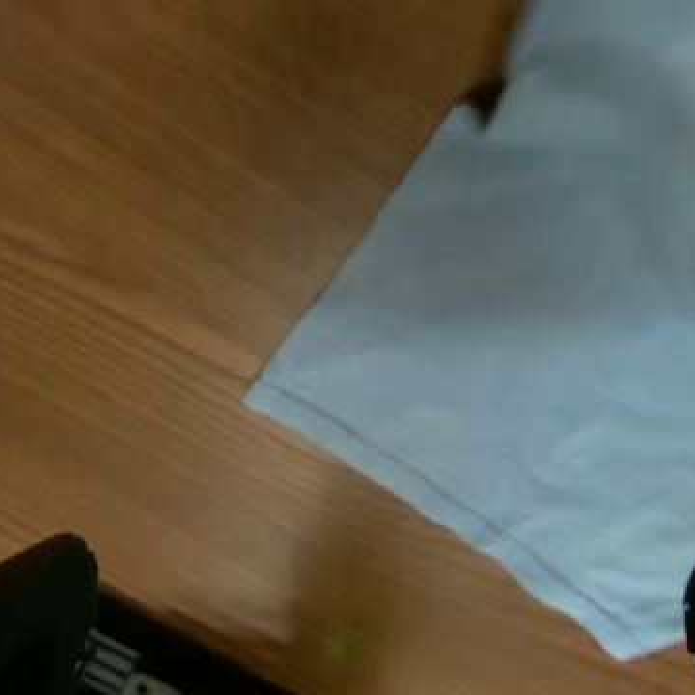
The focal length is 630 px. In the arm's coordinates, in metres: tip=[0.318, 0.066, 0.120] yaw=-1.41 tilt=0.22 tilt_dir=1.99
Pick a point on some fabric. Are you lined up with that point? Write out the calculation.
Fabric: pixel (649, 348)
Going straight down, the gripper lands at: (477, 274)
Error right in the picture ≈ 0.056 m
Error up in the picture ≈ -0.019 m
Picture right, in the arm's axes = (cos(yaw), sin(yaw)) = (cos(-1.41), sin(-1.41)) = (0.160, -0.987)
Picture up, in the arm's axes = (-sin(yaw), cos(yaw)) = (0.987, 0.160)
Move = error right · picture right + error up · picture up = 0.056 · (0.160, -0.987) + (-0.019) · (0.987, 0.160) = (-0.010, -0.058) m
New position = tip + move = (0.318, 0.066) + (-0.010, -0.058) = (0.308, 0.008) m
Length of the move = √((-0.010)² + (-0.058)²) = 0.059 m
Lined up (within 0.02 m)? 0.059 ≥ 0.02, so no
